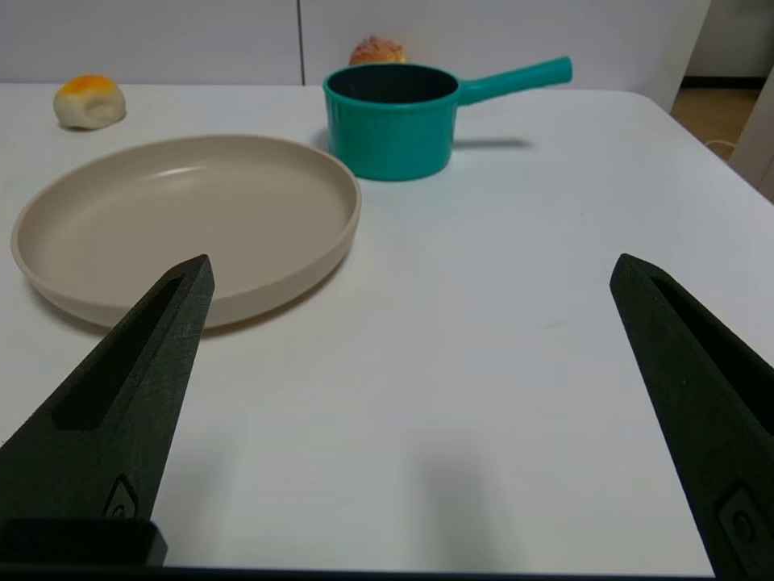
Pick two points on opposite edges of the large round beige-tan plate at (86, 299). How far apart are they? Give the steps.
Actual span ≈ 20.1 cm
Edge pixels: (12, 232), (355, 232)
Span in pixels = 355 − 12 = 343 px
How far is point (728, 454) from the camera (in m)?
0.081
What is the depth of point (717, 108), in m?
2.584
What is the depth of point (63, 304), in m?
0.271
